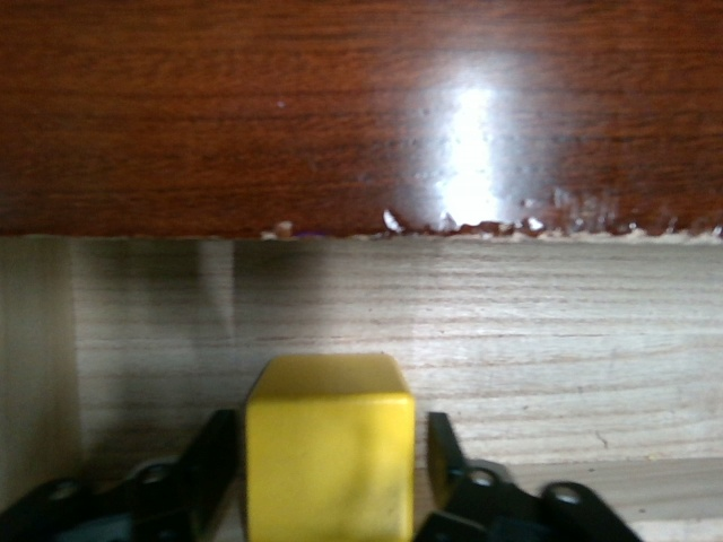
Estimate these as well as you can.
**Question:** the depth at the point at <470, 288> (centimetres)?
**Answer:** Around 18 cm.

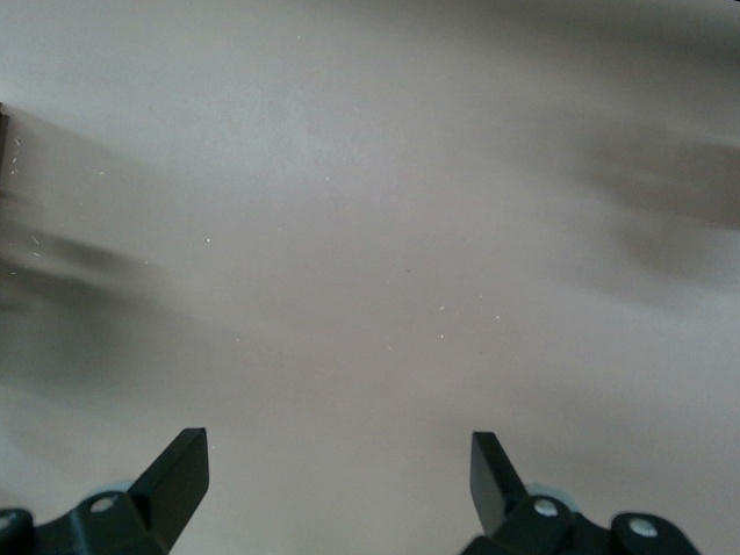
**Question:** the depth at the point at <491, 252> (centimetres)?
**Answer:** Around 59 cm.

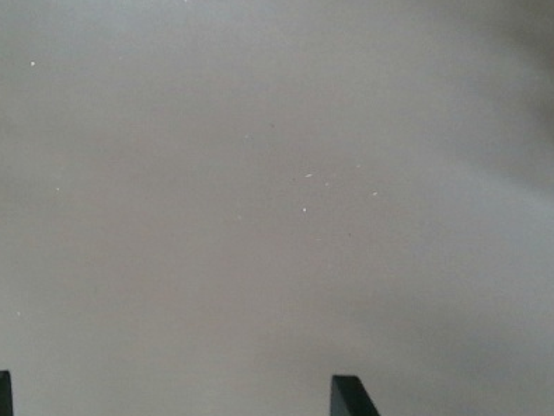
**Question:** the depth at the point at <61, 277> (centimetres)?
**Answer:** Around 64 cm.

